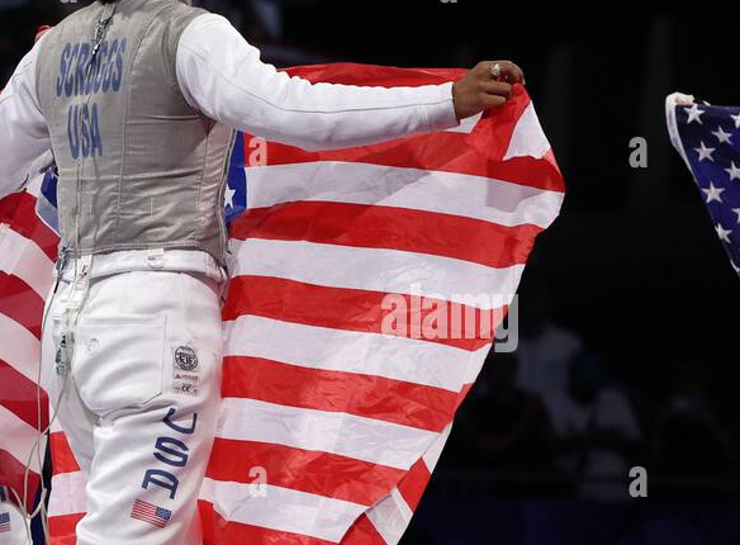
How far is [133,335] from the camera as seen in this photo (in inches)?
283

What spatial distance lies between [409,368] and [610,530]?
721 centimetres

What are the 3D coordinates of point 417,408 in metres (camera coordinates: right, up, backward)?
(0.10, -0.29, -7.99)

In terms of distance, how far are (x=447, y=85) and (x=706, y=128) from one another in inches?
73.2

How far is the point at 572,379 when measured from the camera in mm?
16572

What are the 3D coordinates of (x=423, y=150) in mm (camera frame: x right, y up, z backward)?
(118, 267, -8244)

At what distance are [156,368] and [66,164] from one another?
56 cm

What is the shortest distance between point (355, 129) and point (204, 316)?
501mm

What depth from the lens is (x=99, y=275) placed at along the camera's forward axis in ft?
24.1

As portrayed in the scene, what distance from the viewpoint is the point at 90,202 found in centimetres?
741

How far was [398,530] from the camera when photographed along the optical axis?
7883mm

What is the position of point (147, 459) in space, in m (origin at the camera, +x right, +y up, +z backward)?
(-0.42, -0.36, -7.17)

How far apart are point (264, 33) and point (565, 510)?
3.16 metres

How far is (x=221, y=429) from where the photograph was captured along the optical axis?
7901 mm

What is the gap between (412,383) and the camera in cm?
801

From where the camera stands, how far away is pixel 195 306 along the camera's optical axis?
734 centimetres

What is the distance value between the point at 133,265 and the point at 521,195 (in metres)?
1.18

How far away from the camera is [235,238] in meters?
8.29
